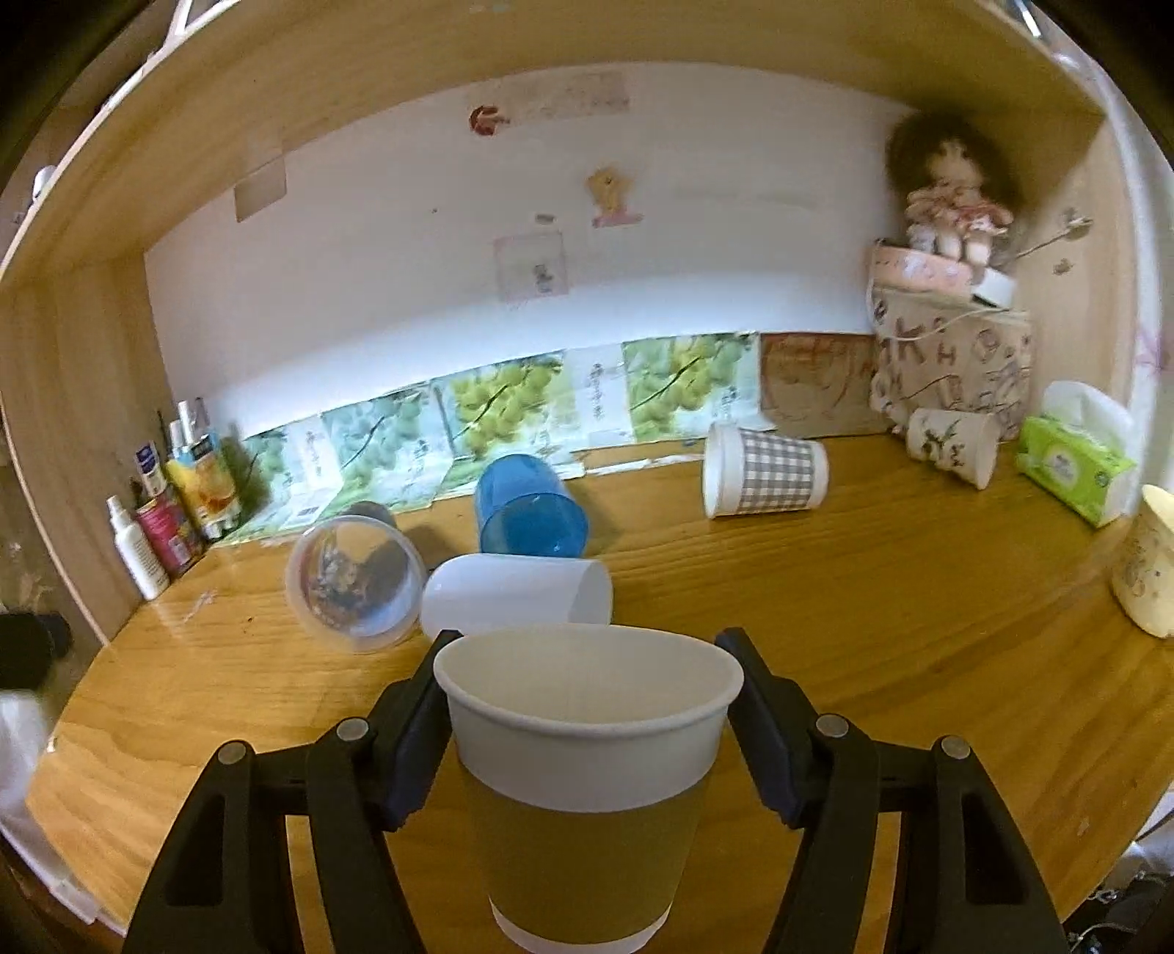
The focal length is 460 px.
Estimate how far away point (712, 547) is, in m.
0.305
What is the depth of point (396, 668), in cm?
24.2
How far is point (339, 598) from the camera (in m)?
0.269
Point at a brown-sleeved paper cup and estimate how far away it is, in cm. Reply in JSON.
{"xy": [588, 778], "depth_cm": 6.9}
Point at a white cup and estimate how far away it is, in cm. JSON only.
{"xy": [518, 591], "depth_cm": 20.8}
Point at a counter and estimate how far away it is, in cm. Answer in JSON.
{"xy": [881, 624], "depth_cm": 21.7}
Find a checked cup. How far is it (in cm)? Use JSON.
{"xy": [764, 472], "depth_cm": 29.5}
